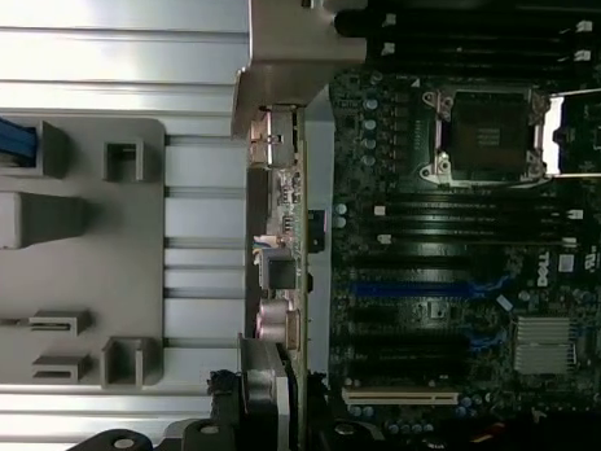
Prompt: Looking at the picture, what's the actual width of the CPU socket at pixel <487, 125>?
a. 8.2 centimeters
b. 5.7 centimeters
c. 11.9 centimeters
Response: a.

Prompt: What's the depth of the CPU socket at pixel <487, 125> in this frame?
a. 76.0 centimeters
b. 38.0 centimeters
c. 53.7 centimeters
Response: b.

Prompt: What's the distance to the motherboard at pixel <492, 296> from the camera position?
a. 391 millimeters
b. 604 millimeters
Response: a.

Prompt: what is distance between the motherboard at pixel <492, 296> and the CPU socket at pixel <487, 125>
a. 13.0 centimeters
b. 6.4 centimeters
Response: a.

